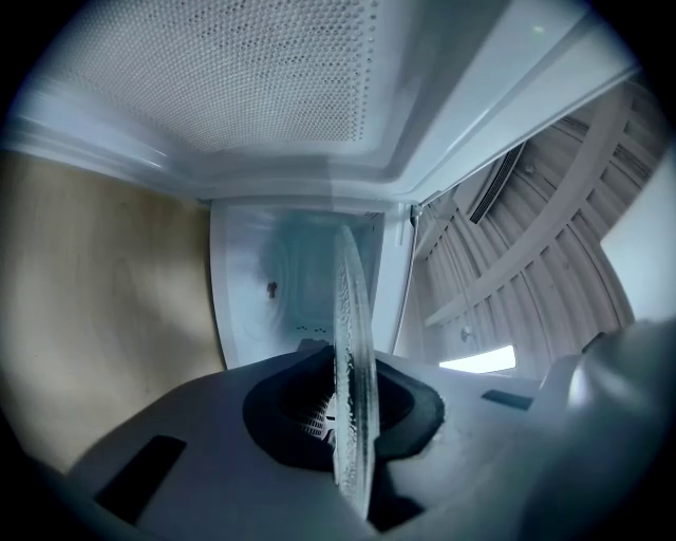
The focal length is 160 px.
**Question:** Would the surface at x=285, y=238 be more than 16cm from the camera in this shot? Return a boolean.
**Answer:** true

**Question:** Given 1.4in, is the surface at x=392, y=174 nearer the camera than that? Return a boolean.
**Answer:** false

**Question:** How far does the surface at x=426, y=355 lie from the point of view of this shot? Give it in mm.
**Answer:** Close to 2590mm.

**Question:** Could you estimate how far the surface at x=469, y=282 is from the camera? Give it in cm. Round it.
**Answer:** Approximately 220cm.

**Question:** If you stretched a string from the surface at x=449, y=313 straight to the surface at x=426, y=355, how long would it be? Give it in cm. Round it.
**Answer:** Roughly 95cm in a straight line.

